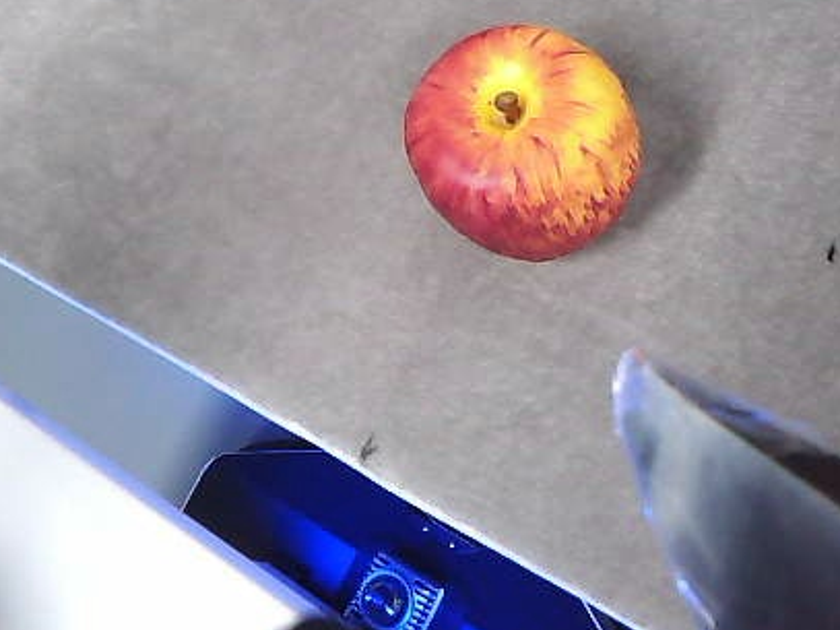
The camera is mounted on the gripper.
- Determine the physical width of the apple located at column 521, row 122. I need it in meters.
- Approximately 0.074m.
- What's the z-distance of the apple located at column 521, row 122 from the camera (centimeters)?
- Approximately 27.8cm.
